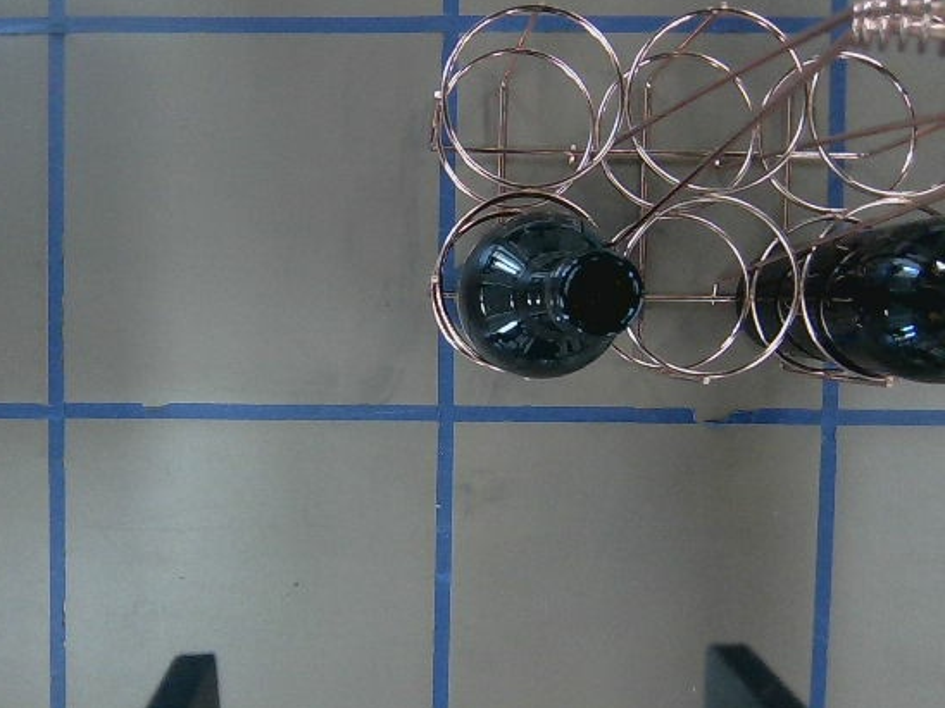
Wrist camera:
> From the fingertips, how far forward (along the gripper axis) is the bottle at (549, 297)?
It's 0.097 m.
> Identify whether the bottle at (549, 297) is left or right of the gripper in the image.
I'd say right.
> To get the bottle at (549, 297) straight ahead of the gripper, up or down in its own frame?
The gripper should go up.
